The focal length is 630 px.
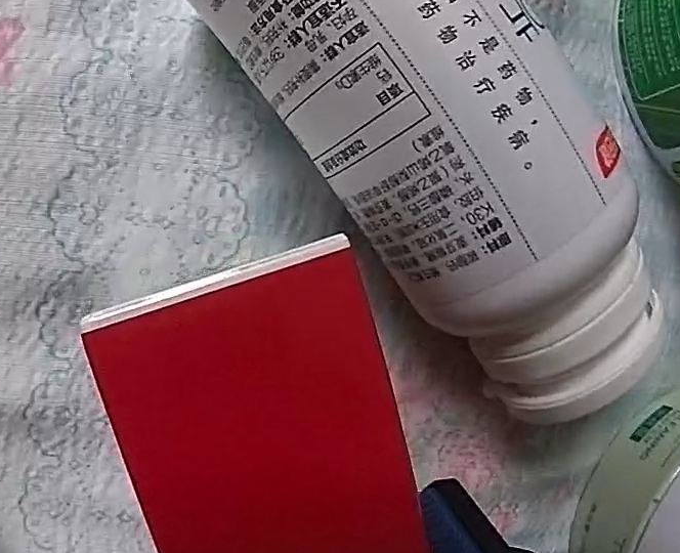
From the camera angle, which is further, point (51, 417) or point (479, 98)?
point (51, 417)

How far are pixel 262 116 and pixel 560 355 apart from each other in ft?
0.253

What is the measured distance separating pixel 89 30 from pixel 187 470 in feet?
0.309

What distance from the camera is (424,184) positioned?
102mm

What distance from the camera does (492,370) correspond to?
12.2 centimetres

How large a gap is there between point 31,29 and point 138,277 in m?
0.060

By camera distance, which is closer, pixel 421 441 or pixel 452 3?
pixel 452 3

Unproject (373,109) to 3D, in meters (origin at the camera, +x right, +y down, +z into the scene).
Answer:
(0.006, -0.027, 0.100)

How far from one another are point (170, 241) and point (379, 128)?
5.1 centimetres

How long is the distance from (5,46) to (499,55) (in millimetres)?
99

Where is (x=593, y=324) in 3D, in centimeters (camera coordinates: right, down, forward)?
(4.8, 0.8, 11.1)

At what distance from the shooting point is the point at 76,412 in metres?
0.120

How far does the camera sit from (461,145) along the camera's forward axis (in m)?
0.098

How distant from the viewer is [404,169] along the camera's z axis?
0.337ft

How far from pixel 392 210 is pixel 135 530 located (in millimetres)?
86

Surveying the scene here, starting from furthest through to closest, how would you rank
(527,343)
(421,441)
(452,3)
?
(421,441), (527,343), (452,3)

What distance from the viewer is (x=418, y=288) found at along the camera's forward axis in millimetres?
116

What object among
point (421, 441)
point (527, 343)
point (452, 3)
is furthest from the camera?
point (421, 441)

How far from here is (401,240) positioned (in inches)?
4.37

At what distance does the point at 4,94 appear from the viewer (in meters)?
0.116

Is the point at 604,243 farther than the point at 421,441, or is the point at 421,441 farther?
the point at 421,441

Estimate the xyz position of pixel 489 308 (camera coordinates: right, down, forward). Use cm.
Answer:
(2.6, 0.5, 10.8)

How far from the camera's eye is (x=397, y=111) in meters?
0.099
